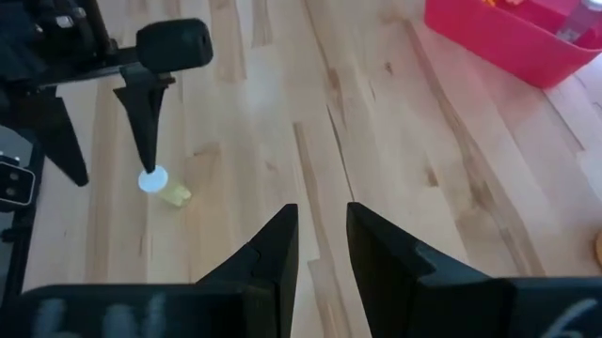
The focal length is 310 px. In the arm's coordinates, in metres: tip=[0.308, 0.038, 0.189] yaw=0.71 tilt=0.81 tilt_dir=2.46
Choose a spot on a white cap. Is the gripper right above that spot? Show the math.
White cap: pixel (151, 181)
Where the gripper would land: (350, 275)
Offset right in the image ≈ -0.173 m
Offset up in the image ≈ 0.078 m
Image right, in the arm's axes = (cos(yaw), sin(yaw)) = (cos(0.71), sin(0.71)) = (0.758, 0.652)
Image up, in the arm's axes = (-sin(yaw), cos(yaw)) = (-0.652, 0.758)
Move = offset right × image right + offset up × image up = -0.173 × (0.758, 0.652) + 0.078 × (-0.652, 0.758) = (-0.182, -0.054) m
Target = tip + move = (0.308, 0.038) + (-0.182, -0.054) = (0.126, -0.016) m
Distance to move = √((-0.182)² + (-0.054)²) = 0.190 m
Lined up (within 0.02 m)? 0.190 ≥ 0.02, so no
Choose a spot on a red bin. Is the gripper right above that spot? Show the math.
Red bin: pixel (504, 31)
Where the gripper would land: (350, 275)
Offset right in the image ≈ 0.173 m
Offset up in the image ≈ 0.227 m
Image right, in the arm's axes = (cos(yaw), sin(yaw)) = (cos(0.71), sin(0.71)) = (0.758, 0.652)
Image up, in the arm's axes = (-sin(yaw), cos(yaw)) = (-0.652, 0.758)
Move = offset right × image right + offset up × image up = 0.173 × (0.758, 0.652) + 0.227 × (-0.652, 0.758) = (-0.017, 0.285) m
Target = tip + move = (0.308, 0.038) + (-0.017, 0.285) = (0.291, 0.323) m
Distance to move = √((-0.017)² + 0.285²) = 0.286 m
Lined up (within 0.02 m)? 0.286 ≥ 0.02, so no
